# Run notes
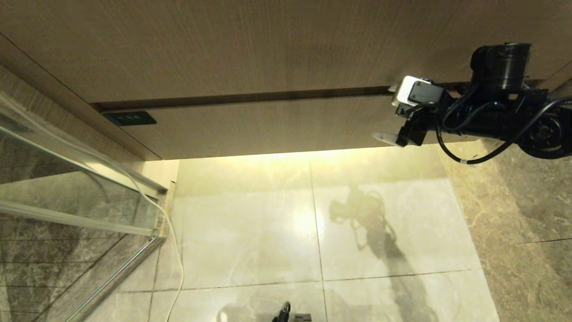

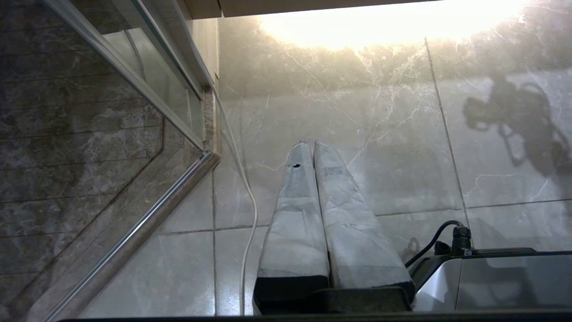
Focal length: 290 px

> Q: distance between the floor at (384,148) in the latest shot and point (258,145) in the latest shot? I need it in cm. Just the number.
30.5
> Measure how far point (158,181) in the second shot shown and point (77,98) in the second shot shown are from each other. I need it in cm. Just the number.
30.9
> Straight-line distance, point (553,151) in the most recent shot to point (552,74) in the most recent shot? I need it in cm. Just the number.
21.3
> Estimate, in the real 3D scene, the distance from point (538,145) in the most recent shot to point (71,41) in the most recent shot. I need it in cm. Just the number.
115.5
